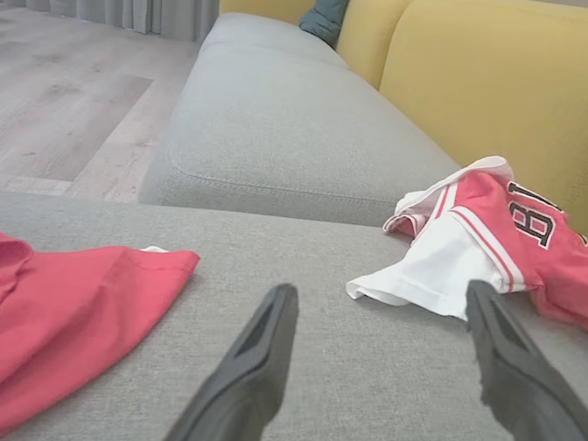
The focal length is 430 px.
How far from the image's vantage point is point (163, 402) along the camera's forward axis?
0.730 feet

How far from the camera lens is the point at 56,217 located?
0.39 m

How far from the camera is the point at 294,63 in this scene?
131.8 cm

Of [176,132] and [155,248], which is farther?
[176,132]

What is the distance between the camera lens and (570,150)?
603 mm

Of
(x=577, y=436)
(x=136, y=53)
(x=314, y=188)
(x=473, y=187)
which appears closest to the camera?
(x=577, y=436)

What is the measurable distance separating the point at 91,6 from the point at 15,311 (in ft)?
12.21

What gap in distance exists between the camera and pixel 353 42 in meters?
1.99

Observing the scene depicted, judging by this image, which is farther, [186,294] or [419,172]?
[419,172]

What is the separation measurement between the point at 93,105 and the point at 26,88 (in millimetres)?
266

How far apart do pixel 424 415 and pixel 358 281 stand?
11.3 cm

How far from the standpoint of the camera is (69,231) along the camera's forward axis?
364 millimetres

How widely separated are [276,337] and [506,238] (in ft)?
0.96

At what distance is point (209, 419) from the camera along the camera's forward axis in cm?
7.0

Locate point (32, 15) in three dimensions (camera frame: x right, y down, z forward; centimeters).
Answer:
(-167.7, -133.0, 319.6)

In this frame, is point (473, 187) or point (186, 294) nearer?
point (186, 294)

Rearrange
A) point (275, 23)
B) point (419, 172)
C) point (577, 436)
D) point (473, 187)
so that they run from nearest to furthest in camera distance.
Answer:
point (577, 436) → point (473, 187) → point (419, 172) → point (275, 23)

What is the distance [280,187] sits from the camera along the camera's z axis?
604 millimetres

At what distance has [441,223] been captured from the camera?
32.8 cm

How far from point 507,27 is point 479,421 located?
87.4 centimetres

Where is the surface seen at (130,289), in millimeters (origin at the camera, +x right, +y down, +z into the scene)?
(-96, 42, 275)

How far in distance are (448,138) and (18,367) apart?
37.84 inches

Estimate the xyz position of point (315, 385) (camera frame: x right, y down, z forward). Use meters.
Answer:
(0.012, 0.094, 0.240)
